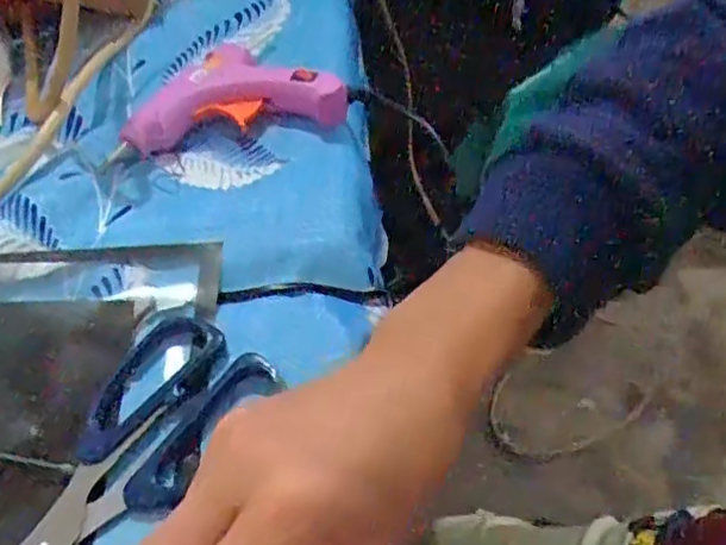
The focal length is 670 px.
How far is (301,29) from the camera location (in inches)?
18.49

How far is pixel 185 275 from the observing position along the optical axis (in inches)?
12.90

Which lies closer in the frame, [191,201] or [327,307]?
[327,307]

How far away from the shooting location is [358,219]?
365 mm

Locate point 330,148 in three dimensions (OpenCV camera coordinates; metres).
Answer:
(-0.019, -0.072, 0.391)

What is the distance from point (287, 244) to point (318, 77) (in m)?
0.111

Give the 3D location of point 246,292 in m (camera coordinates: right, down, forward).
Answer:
(-0.056, 0.009, 0.325)

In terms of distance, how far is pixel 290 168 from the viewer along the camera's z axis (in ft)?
1.243

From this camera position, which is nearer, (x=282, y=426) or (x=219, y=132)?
(x=282, y=426)

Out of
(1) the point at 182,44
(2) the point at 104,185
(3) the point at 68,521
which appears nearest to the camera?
(3) the point at 68,521

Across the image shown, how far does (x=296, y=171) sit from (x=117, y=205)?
0.332 feet

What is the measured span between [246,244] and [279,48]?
0.605 feet

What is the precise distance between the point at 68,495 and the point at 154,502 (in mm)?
35

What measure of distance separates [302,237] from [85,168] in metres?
0.142

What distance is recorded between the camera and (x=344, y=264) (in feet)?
1.107

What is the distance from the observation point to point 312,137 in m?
0.391

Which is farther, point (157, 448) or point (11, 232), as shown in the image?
point (11, 232)

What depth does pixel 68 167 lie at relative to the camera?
0.383 meters

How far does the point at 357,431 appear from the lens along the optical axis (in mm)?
202

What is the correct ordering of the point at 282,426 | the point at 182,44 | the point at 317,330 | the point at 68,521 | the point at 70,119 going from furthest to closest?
the point at 182,44 > the point at 70,119 > the point at 317,330 > the point at 68,521 > the point at 282,426

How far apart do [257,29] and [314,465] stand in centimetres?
37.3

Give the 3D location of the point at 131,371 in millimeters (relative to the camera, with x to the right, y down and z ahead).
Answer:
(-103, 44, 299)

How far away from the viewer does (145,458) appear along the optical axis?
26.8 centimetres
